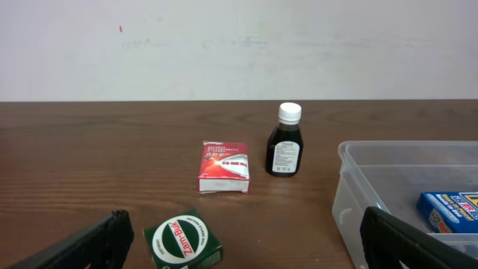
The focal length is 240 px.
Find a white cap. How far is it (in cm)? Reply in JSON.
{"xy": [289, 108], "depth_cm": 32.7}
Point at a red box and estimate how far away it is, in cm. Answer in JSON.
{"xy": [225, 164], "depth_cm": 34.4}
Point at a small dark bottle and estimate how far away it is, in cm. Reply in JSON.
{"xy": [284, 142], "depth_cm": 34.1}
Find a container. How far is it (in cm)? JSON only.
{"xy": [390, 169], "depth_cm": 28.6}
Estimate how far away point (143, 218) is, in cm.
29.7
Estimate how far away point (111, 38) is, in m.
0.52
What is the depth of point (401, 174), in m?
0.29
